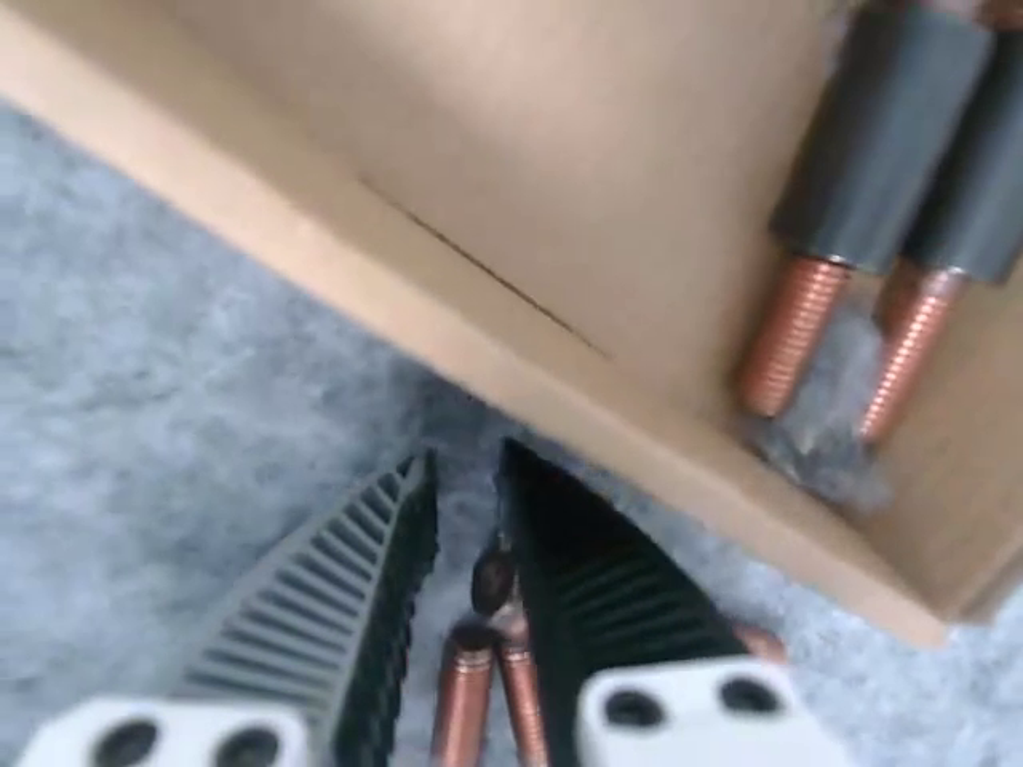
the copper-coloured threaded bolt near (811, 286) actual length (millimeters):
26
distance between the brown cardboard box near (531, 187) and the copper bolt near (464, 699) (millimeters):
88
